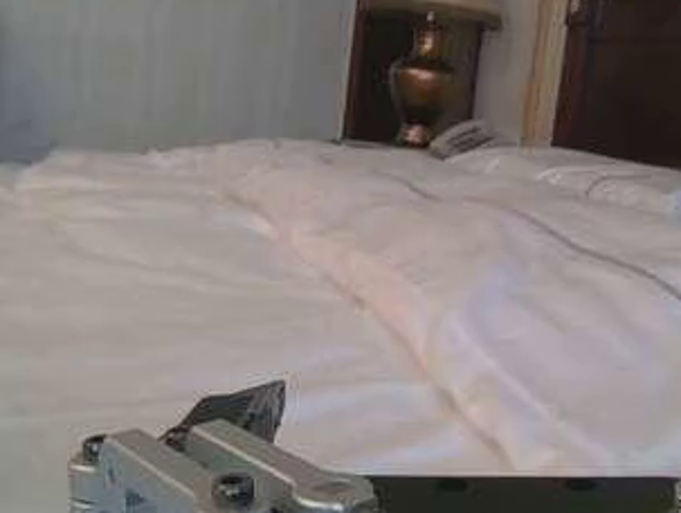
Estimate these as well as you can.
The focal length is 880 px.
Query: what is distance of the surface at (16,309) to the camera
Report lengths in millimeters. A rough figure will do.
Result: 590 millimetres
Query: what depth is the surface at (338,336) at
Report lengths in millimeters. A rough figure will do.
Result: 584 millimetres
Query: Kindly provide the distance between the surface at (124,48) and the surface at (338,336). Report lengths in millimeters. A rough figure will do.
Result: 3192 millimetres
